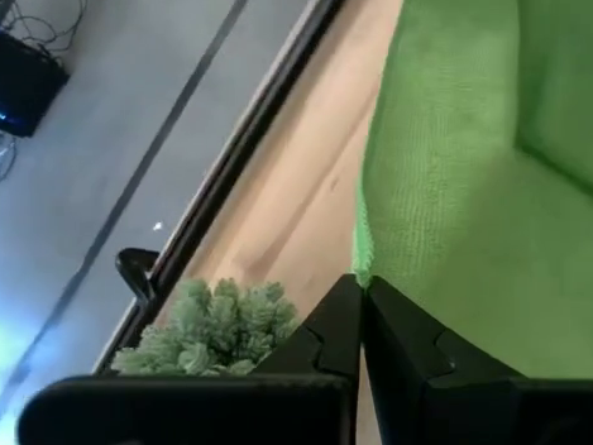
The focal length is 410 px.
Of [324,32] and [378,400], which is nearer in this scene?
[378,400]

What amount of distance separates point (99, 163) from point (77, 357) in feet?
2.947

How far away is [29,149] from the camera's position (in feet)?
7.991

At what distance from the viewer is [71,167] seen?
7.166 ft

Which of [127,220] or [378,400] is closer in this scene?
[378,400]

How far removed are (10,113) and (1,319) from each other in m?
1.116

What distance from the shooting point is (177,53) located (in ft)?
6.422

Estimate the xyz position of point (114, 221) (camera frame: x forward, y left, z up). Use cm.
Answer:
(191.2, 81.5, 0.2)

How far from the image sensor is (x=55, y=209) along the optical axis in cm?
217.0

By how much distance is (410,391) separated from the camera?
64mm

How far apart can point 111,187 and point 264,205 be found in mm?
1753

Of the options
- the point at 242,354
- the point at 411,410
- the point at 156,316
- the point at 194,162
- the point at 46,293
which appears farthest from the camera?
the point at 46,293

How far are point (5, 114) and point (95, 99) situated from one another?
57.8cm

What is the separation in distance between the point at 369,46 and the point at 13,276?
241.8 centimetres

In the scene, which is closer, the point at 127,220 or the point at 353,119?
the point at 353,119

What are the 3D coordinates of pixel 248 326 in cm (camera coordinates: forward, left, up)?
(28.4, 3.2, -7.1)

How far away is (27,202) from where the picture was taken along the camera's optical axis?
231.6cm

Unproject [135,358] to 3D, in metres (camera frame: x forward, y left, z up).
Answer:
(0.286, 0.108, -0.092)

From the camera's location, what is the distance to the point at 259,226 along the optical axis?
1.405 ft

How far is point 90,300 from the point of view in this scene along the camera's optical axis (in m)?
1.871

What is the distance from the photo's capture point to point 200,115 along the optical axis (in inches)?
70.26

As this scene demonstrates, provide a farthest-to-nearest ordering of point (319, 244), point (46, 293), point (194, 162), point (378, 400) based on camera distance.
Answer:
1. point (46, 293)
2. point (194, 162)
3. point (319, 244)
4. point (378, 400)

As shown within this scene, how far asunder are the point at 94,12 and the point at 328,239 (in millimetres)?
2655
